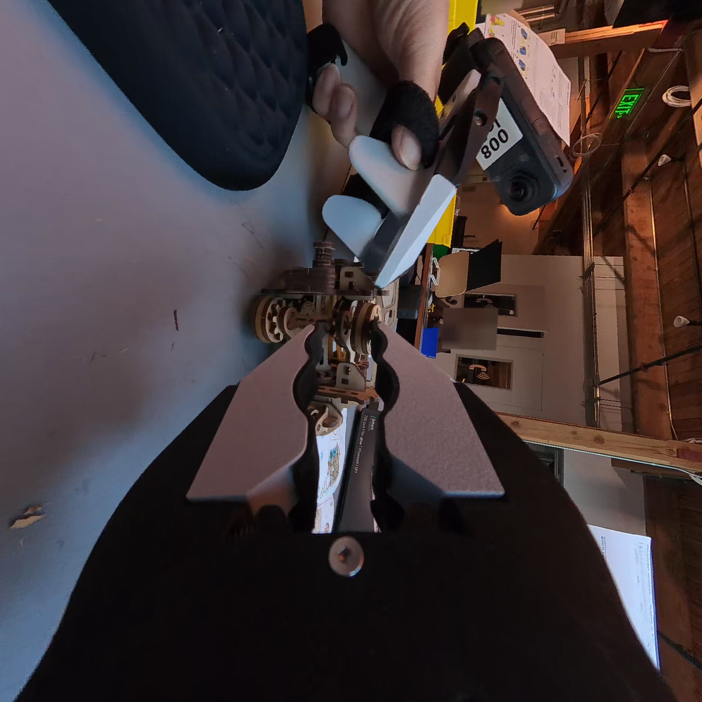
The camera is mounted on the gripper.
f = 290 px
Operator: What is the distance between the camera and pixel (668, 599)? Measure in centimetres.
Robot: approximately 288.0 centimetres
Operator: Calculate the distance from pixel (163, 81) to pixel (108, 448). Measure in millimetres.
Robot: approximately 122 millimetres
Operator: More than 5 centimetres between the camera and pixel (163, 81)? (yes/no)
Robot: yes
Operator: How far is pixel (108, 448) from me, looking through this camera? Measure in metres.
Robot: approximately 0.102 metres
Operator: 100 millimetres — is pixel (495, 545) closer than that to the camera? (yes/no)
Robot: yes
